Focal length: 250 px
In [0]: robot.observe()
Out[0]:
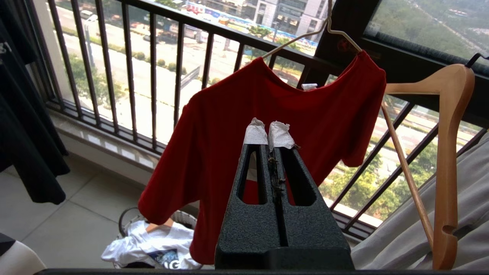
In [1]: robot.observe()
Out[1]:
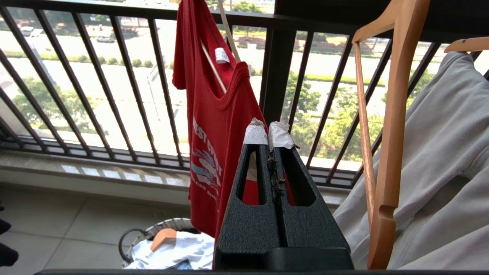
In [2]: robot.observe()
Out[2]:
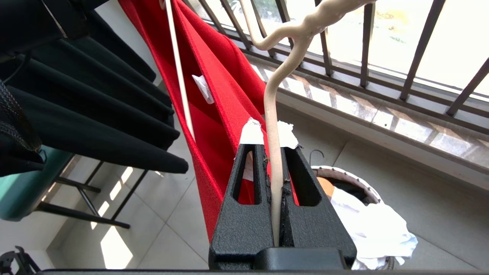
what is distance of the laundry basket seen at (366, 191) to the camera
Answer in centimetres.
75.5 cm
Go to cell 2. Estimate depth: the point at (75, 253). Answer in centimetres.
160.9 cm
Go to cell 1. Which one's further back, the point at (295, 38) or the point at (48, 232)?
the point at (48, 232)
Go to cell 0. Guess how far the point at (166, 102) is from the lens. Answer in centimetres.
132.3 cm
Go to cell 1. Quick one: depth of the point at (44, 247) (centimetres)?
141.7 cm
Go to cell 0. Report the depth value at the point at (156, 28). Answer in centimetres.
108.3 cm
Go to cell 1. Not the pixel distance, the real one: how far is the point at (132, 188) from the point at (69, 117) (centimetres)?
51.3 cm
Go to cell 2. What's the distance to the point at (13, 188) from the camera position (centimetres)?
96.0 cm
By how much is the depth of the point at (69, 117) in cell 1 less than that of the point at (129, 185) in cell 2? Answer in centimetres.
35.0 cm
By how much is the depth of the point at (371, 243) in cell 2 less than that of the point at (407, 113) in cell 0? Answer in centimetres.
28.4 cm
